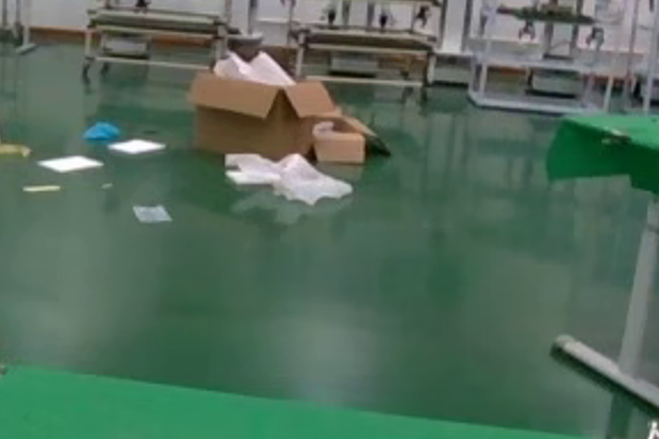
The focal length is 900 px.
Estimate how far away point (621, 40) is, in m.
6.069
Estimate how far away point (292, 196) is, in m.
3.979
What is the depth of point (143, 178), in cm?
411.0
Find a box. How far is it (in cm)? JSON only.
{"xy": [244, 118], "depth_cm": 456.2}
